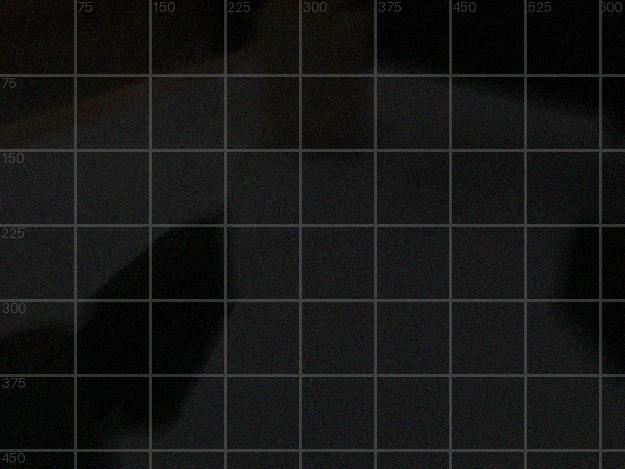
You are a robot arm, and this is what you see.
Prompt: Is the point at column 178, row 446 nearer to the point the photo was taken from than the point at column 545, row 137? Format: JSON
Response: {"answer": true}

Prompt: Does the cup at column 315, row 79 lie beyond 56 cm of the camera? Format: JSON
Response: {"answer": false}

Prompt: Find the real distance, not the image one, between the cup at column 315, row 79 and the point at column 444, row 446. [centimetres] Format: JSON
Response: {"answer_cm": 27.9}

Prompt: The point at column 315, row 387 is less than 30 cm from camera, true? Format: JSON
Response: {"answer": true}

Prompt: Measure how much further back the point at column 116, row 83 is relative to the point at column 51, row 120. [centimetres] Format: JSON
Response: {"answer_cm": 166.7}

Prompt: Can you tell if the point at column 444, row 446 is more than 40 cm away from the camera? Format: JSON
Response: {"answer": false}

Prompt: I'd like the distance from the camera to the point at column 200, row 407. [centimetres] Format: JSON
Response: {"answer_cm": 20.1}

